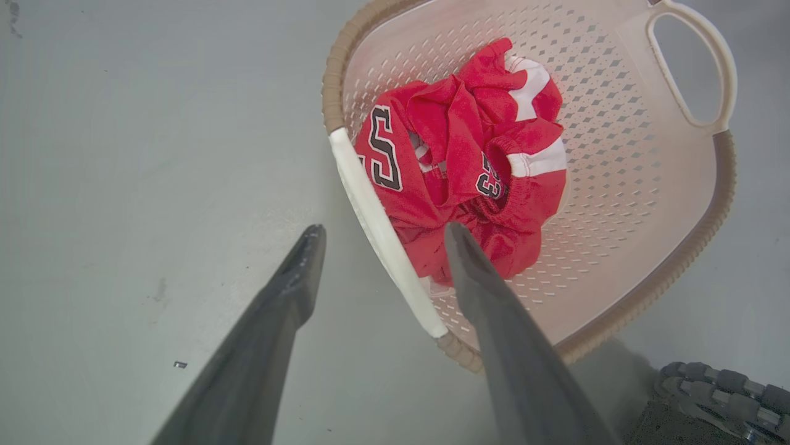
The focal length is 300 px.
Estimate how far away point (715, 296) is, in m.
0.439
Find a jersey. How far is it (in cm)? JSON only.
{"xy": [456, 161], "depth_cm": 27.4}
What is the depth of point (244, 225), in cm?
30.0
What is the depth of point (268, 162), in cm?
31.0
